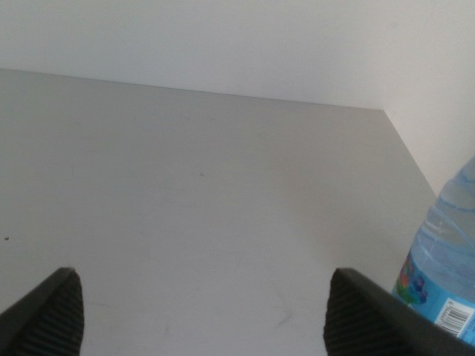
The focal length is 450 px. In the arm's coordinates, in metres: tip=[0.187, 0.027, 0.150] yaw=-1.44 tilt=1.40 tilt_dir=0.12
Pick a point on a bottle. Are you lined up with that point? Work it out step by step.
Bottle: pixel (448, 280)
Where the gripper would land if lowered vertically: below the picture
Offset right in the picture ≈ 0.144 m
Offset up in the picture ≈ 0.098 m
Picture right, in the arm's axes = (cos(yaw), sin(yaw)) = (cos(-1.44), sin(-1.44)) = (0.130, -0.991)
Picture up, in the arm's axes = (-sin(yaw), cos(yaw)) = (0.991, 0.130)
Move = offset right × picture right + offset up × picture up = 0.144 × (0.130, -0.991) + 0.098 × (0.991, 0.130) = (0.116, -0.130) m
New position = tip + move = (0.187, 0.027) + (0.116, -0.130) = (0.303, -0.103) m
Distance to move = √(0.116² + (-0.130)²) = 0.174 m
Lined up (within 0.02 m)? 0.174 ≥ 0.02, so no
